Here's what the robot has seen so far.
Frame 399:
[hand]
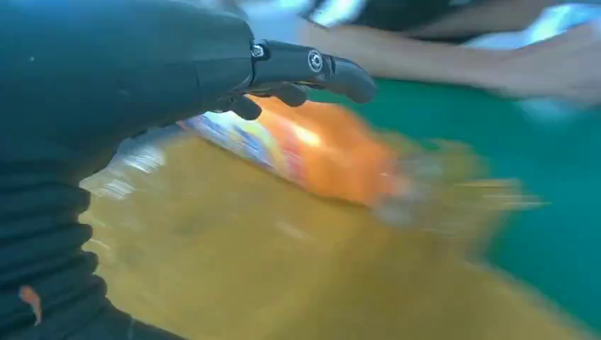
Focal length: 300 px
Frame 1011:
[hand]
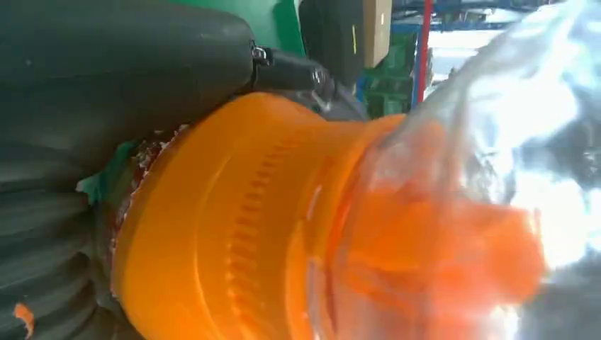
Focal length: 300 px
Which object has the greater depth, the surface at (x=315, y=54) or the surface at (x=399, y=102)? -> the surface at (x=399, y=102)
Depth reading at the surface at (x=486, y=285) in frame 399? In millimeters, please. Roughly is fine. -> 191 mm
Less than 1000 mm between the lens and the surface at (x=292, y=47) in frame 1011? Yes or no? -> yes
